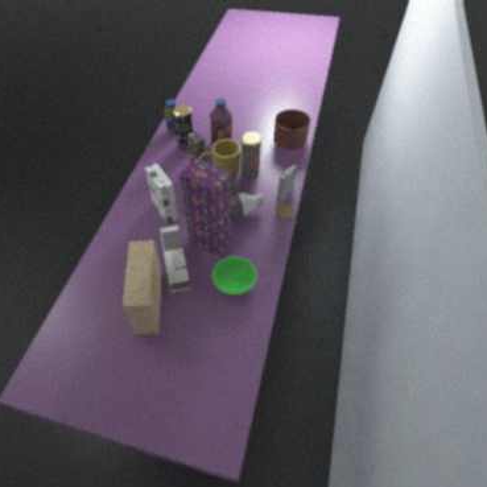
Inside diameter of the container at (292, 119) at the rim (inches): 4.1 inches
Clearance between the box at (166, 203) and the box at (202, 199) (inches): 2.8 inches
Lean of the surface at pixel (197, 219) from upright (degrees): 0 deg
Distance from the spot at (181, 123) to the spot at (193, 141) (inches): 3.4 inches
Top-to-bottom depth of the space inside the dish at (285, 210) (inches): 0.3 inches
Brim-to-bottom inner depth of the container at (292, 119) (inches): 2.7 inches
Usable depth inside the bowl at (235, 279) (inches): 0.8 inches
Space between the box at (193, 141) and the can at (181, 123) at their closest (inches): 1.8 inches
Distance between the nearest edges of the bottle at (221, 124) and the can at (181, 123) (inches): 2.1 inches
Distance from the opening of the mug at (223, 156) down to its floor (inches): 3.0 inches
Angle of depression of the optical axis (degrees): 52 deg
